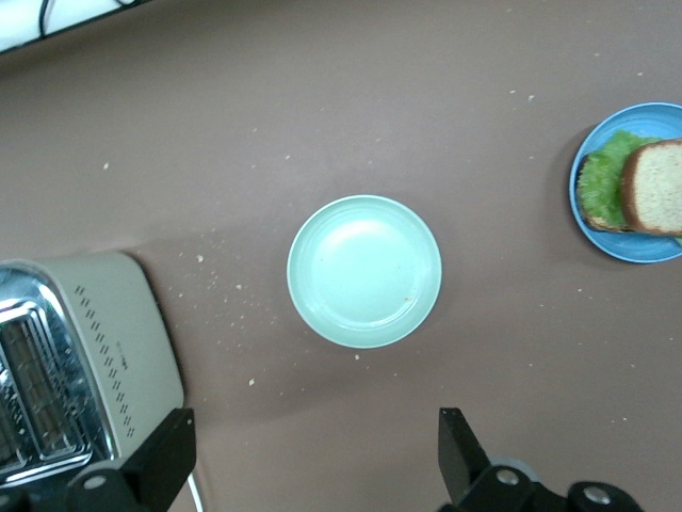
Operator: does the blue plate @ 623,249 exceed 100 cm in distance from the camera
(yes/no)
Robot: no
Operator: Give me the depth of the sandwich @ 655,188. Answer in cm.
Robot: 47.2 cm
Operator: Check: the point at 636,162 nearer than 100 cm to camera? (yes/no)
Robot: yes
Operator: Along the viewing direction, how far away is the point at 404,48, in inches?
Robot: 20.9 in
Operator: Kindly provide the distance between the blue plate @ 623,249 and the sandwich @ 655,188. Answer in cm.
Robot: 9.0 cm
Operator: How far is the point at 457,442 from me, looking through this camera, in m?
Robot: 0.123 m
